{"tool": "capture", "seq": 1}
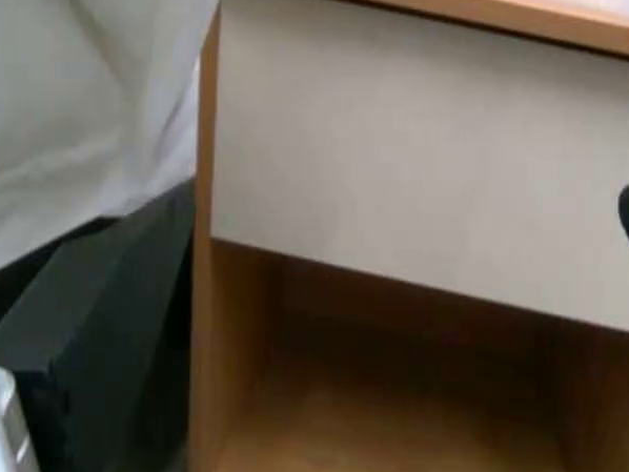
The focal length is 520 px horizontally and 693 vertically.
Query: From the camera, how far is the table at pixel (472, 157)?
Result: Somewhere near 33.8 centimetres.
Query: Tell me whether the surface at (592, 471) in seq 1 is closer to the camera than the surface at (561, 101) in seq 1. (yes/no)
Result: no
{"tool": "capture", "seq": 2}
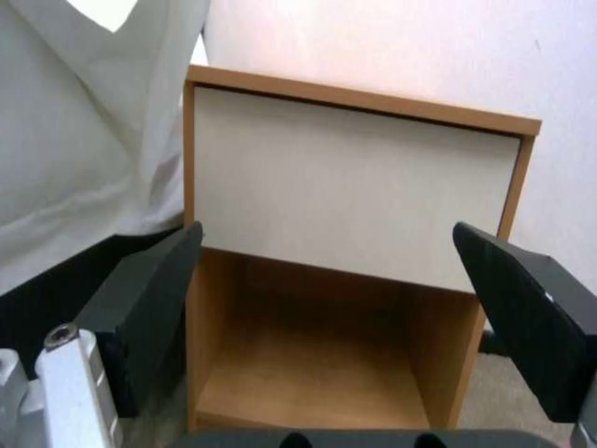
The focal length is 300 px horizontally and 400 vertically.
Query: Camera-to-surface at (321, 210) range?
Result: It's 35.0 centimetres away.
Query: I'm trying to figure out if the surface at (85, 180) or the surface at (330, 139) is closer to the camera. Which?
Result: It looks like the surface at (85, 180) is nearer.
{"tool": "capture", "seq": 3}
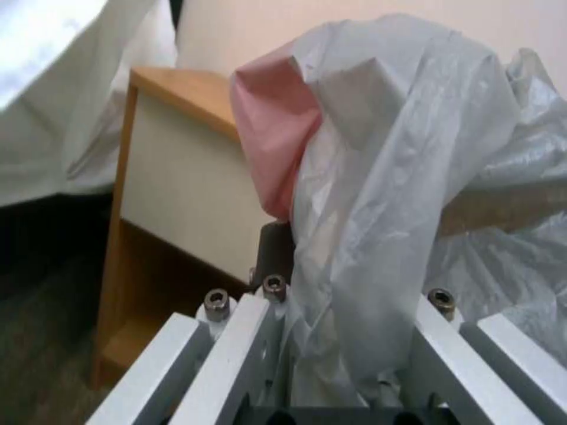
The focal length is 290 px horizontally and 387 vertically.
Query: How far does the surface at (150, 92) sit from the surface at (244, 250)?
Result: Looks like 19.2 centimetres.
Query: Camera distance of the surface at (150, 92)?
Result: I'd estimate 35.2 centimetres.
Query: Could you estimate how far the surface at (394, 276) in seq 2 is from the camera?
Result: 37.0 centimetres.
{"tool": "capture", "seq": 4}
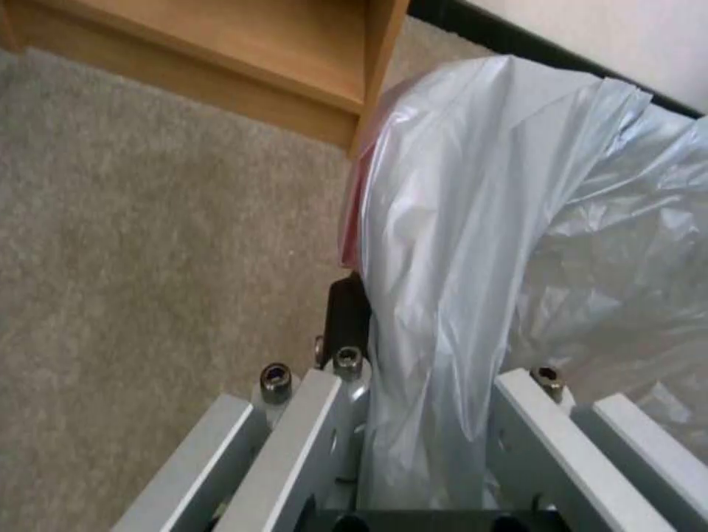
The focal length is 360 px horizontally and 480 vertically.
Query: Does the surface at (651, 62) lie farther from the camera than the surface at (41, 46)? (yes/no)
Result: yes
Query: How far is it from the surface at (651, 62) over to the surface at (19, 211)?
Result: It's about 101.9 centimetres.
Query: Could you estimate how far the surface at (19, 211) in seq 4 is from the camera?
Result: Approximately 32.5 centimetres.
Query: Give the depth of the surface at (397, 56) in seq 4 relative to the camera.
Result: 61.0 centimetres, roughly.
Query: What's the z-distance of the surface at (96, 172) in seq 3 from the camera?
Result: 43.0 centimetres, roughly.
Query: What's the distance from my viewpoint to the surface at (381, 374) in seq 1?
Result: 65.4 centimetres or so.
